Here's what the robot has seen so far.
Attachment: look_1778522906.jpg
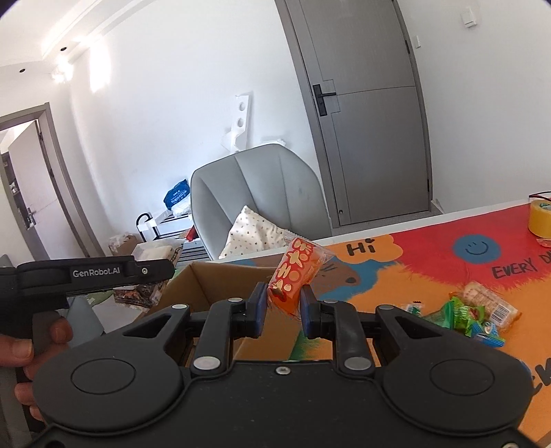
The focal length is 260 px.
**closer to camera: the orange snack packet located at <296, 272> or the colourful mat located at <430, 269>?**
orange snack packet

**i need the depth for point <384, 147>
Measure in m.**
1.71

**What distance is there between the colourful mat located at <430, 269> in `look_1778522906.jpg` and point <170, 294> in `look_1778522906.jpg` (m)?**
0.38

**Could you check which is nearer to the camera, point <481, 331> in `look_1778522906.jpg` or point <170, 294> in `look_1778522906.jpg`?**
point <481, 331> in `look_1778522906.jpg`

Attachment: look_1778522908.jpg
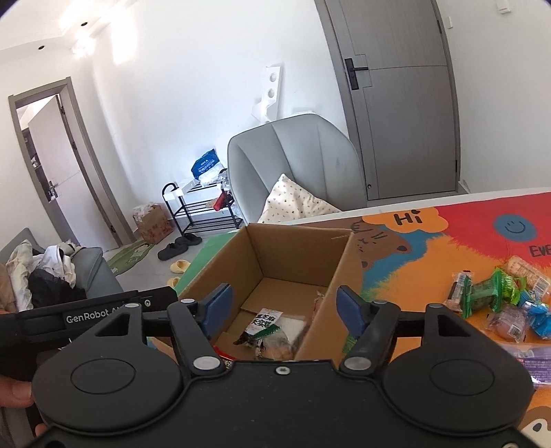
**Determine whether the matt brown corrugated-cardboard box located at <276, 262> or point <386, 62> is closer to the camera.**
matt brown corrugated-cardboard box located at <276, 262>

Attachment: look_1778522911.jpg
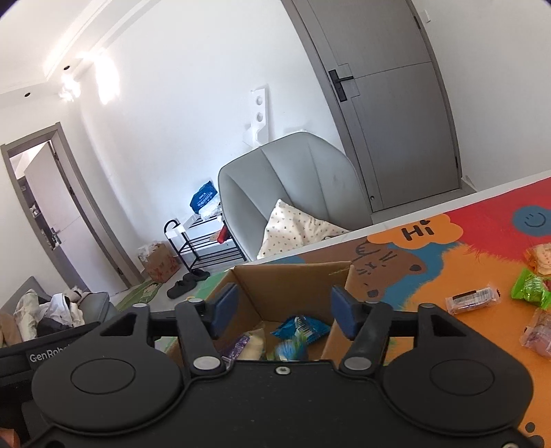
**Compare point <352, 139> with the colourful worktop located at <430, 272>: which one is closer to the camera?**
colourful worktop located at <430, 272>

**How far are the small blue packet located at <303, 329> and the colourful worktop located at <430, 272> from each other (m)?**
0.19

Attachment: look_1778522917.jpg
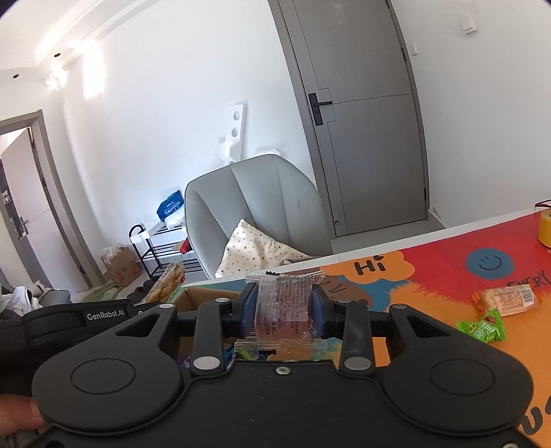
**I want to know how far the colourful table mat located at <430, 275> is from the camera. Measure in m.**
0.35

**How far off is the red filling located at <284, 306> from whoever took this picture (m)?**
0.12

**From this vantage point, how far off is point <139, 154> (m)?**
1.85

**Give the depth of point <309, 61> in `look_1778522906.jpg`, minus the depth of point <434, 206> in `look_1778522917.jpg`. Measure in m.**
-0.23

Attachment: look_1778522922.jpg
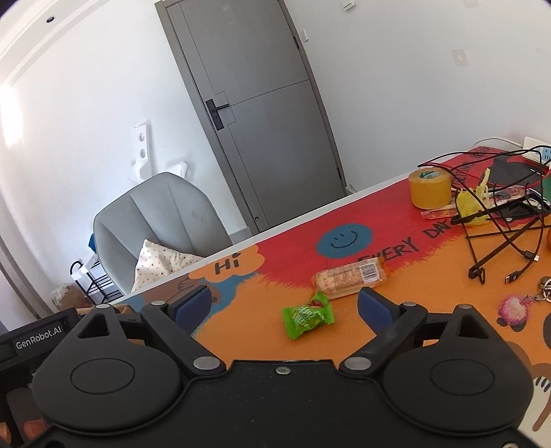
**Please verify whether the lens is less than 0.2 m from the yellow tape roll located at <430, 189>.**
No

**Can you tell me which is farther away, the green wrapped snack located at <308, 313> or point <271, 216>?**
point <271, 216>

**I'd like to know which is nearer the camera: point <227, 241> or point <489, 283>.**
point <489, 283>

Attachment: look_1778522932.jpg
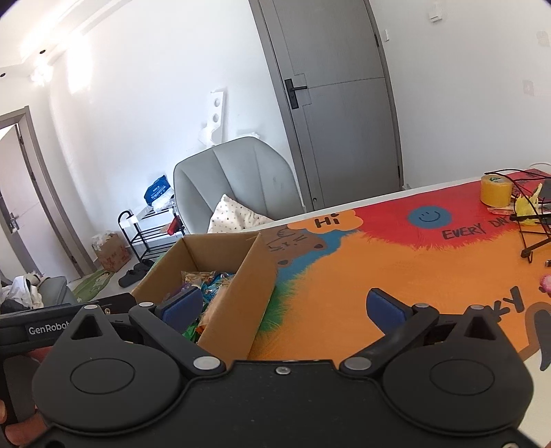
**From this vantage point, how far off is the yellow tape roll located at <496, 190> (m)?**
0.39

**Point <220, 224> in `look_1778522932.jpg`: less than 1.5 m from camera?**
Yes

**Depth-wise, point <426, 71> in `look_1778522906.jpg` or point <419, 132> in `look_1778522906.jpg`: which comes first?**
point <426, 71> in `look_1778522906.jpg`

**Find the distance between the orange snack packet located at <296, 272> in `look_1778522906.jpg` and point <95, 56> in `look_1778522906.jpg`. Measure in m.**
2.77

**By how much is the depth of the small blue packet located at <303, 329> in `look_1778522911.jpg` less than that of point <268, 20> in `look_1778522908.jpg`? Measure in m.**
1.10

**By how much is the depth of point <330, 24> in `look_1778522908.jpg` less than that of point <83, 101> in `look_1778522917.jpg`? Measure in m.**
0.33

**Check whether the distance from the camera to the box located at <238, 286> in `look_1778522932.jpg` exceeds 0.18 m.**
Yes

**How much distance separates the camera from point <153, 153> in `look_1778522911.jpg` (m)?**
1.97

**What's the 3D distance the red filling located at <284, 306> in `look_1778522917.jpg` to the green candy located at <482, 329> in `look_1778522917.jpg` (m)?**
0.25

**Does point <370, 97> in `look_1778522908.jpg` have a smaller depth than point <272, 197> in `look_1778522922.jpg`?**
Yes

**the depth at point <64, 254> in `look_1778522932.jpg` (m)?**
2.13

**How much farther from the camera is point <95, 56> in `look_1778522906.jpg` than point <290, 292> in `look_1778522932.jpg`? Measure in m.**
1.12

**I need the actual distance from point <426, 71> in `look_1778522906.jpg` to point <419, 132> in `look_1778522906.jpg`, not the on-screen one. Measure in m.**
0.48

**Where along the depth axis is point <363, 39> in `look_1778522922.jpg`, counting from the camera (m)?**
0.88

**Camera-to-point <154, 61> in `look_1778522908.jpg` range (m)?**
1.64

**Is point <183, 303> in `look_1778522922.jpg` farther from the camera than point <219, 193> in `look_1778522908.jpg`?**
No

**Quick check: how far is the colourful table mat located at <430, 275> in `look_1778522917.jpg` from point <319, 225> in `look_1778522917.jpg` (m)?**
0.55

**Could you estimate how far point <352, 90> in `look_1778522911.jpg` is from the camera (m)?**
1.51

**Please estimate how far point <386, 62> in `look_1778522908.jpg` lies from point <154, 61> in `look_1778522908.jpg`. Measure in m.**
1.83

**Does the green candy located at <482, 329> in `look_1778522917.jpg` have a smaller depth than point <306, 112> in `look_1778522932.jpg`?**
Yes

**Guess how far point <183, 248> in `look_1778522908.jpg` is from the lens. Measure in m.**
2.06

